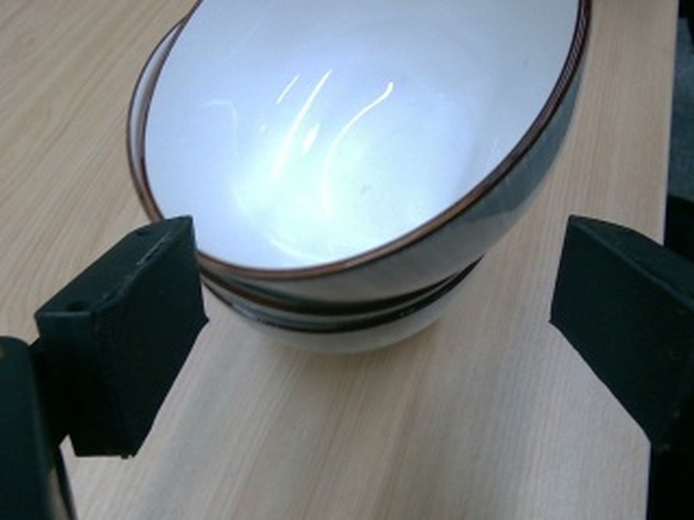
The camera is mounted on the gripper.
What's the depth of the surface at 324,131 in this frame?
I'd say 16.1 centimetres.
Find which of the surface at 692,417 and the surface at 230,217 lies farther from the camera.
The surface at 230,217 is farther.
Please report the distance between the lens and the surface at 413,81.
15.7 centimetres or so.
Camera-wise, the surface at 660,417 or the surface at 348,460, which is closer?
It looks like the surface at 660,417 is nearer.
What depth would a depth sensor at the camera report for the surface at 120,414?
Its depth is about 7.1 centimetres.
